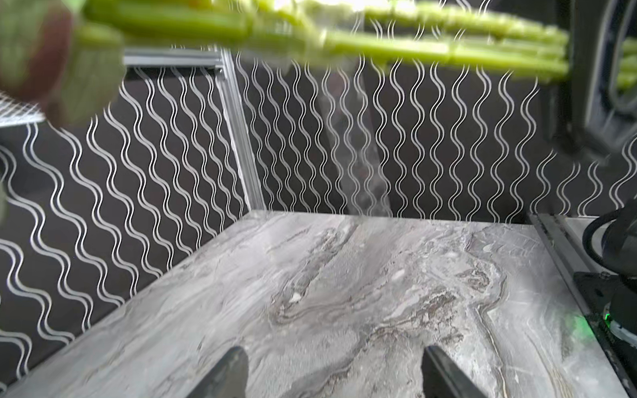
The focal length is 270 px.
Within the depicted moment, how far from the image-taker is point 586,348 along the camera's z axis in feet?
0.923

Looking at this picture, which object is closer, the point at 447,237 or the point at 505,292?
the point at 505,292

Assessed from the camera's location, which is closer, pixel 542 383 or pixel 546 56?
pixel 546 56

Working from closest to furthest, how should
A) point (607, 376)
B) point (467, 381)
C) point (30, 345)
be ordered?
point (467, 381), point (607, 376), point (30, 345)

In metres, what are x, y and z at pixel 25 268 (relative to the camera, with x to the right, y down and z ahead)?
(-0.411, 0.093, 0.409)

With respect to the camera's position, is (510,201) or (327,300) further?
(510,201)

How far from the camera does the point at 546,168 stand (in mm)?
461

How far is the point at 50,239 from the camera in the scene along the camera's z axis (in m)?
0.433

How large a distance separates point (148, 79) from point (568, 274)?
79.7 centimetres

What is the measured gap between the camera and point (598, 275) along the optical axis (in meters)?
0.354

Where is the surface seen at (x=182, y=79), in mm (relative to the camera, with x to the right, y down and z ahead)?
(-297, -248, 622)

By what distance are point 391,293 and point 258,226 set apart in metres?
0.381

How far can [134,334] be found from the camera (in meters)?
0.418

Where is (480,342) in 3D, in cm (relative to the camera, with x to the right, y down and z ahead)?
(19.8, 16.4, 31.1)

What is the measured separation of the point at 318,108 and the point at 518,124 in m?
0.407

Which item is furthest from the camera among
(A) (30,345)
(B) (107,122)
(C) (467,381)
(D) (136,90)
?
(D) (136,90)

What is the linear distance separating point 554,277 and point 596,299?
0.187 feet

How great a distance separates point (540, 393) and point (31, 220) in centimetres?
67.3

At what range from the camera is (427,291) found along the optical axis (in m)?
0.396

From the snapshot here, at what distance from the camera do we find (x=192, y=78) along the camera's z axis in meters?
0.645

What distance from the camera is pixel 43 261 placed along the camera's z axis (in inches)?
16.76

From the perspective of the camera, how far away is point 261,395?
11.95 inches

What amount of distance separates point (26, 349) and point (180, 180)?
336 mm
